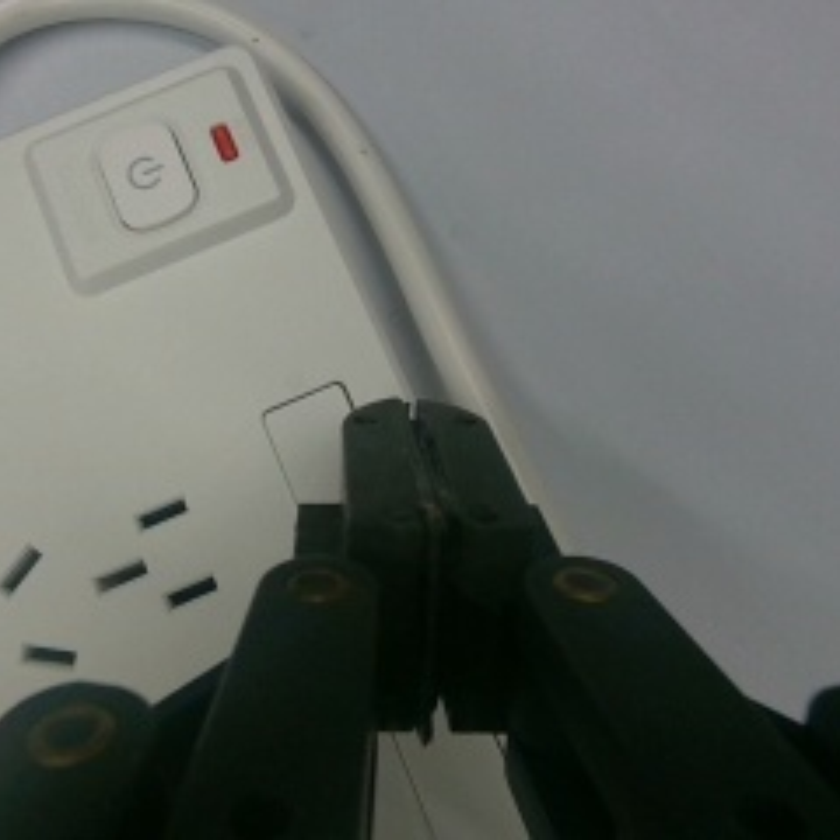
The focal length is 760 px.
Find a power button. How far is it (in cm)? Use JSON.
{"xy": [145, 169], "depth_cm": 12.2}
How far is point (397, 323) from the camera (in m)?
0.143
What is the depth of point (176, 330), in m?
0.120
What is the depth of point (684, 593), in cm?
13.3
